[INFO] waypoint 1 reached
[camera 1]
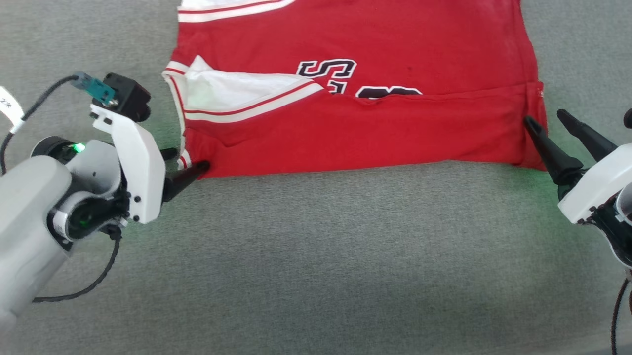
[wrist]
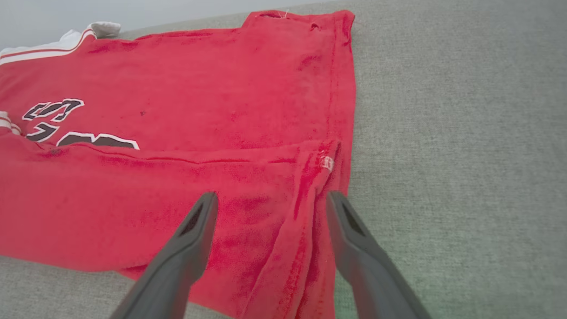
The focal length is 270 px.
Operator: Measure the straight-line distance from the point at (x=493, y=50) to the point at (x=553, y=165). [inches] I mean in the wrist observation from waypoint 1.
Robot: about 4.1 in
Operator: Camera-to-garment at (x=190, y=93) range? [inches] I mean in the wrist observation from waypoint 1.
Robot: about 8.1 in
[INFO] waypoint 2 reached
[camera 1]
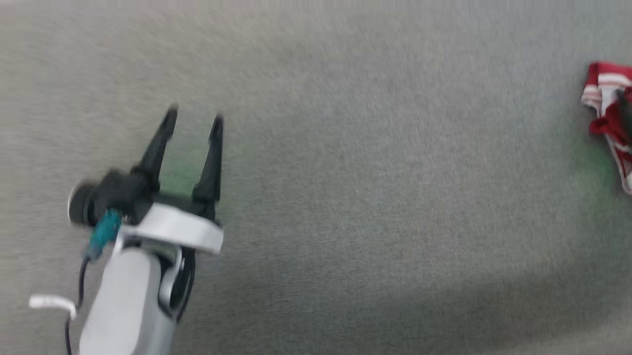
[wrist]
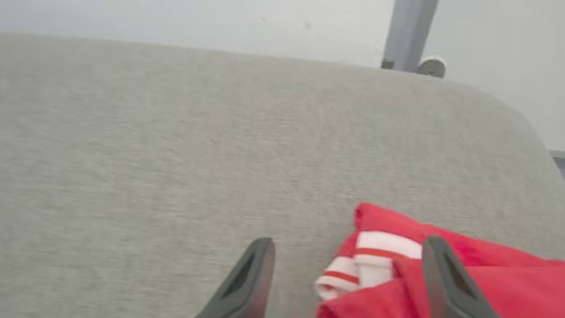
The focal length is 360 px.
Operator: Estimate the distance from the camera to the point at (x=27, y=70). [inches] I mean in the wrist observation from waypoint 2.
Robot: about 12.7 in
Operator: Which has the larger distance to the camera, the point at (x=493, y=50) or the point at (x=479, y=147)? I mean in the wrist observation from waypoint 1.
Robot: the point at (x=493, y=50)
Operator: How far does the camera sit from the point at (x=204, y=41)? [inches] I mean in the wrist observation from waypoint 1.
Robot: about 9.5 in
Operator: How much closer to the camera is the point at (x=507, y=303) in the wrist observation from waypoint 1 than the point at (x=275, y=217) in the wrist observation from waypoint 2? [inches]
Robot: 4.1 in
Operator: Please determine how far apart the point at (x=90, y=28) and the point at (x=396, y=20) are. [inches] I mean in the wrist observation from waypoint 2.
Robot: about 15.2 in
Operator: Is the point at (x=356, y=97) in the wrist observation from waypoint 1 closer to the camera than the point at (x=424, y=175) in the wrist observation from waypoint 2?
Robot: yep
